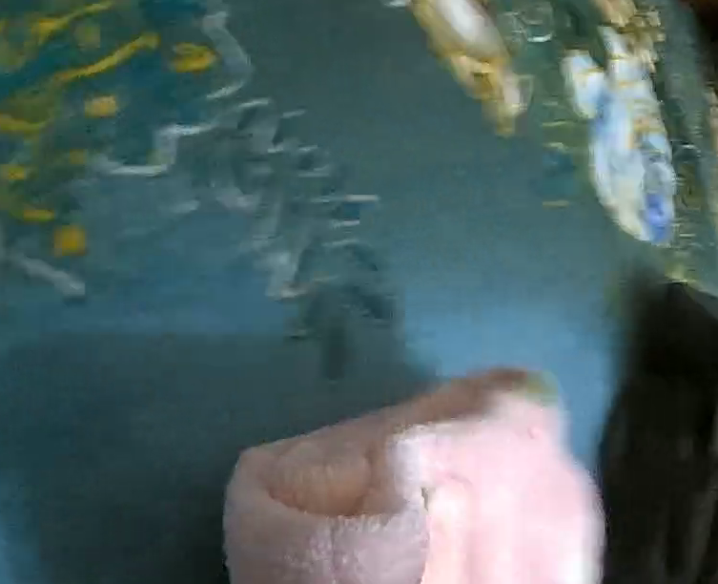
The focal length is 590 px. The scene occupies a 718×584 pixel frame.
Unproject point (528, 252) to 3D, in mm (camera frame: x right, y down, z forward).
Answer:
(88, -22, 296)

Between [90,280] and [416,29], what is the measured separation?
195 millimetres

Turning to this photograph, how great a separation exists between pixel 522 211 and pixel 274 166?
6.04 inches

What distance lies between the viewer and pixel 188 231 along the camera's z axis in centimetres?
16.8

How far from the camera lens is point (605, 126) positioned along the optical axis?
400 millimetres

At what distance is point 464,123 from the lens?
274 millimetres

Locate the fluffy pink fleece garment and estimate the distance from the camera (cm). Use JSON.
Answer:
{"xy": [375, 533], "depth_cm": 7.9}

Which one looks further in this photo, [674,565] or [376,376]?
[674,565]

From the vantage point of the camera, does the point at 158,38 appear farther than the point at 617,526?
No

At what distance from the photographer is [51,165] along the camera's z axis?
141 mm

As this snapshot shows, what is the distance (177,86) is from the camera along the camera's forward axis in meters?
0.172

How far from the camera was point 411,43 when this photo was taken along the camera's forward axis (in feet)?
0.839

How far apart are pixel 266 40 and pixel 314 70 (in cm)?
2.2

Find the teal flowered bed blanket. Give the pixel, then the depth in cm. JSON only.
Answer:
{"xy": [13, 342], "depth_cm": 12.8}

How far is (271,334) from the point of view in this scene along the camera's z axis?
18.3 centimetres

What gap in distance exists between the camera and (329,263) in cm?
20.3

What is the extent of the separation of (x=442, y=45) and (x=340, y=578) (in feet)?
0.855

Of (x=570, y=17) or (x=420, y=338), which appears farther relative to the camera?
(x=570, y=17)

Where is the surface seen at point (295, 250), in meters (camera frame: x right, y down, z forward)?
(-0.021, -0.014, 0.194)
